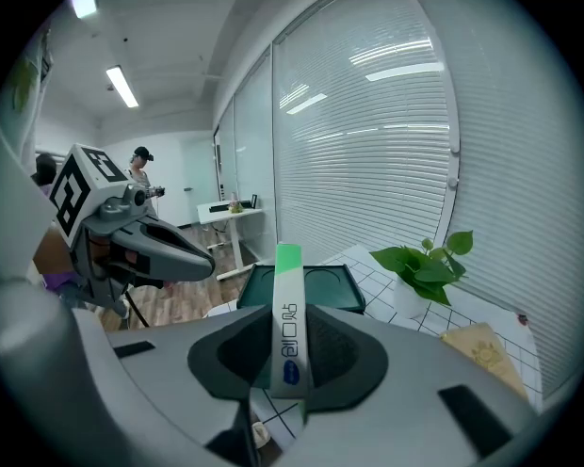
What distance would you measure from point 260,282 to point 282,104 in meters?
1.234

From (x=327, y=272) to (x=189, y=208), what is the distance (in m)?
4.174

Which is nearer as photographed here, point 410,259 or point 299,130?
point 410,259

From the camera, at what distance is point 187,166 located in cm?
301.7

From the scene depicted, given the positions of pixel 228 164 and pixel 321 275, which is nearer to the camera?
pixel 321 275

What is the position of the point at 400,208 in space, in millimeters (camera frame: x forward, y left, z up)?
(473, -422, 97)

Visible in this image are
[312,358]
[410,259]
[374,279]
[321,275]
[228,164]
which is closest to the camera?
[312,358]

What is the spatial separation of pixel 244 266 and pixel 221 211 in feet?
2.525

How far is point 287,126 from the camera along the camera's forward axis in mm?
886

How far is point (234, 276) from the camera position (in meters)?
1.693

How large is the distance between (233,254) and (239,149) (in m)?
1.590

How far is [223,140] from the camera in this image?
2.408 metres

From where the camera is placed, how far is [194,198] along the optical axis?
3330mm

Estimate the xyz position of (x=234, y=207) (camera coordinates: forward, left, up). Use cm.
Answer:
(137.4, 58.9, 26.5)

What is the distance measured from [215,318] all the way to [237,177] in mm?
2303

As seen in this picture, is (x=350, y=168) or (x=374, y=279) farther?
(x=350, y=168)

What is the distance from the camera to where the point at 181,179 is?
9.829 ft

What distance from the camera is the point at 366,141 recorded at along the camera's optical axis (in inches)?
20.14

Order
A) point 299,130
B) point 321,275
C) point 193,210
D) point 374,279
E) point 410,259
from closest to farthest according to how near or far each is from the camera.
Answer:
1. point 410,259
2. point 321,275
3. point 374,279
4. point 299,130
5. point 193,210

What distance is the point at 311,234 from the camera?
951mm

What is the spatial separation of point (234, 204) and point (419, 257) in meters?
1.467

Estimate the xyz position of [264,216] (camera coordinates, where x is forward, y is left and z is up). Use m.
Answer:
(1.515, 0.301, 0.189)

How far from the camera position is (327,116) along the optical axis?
621 mm
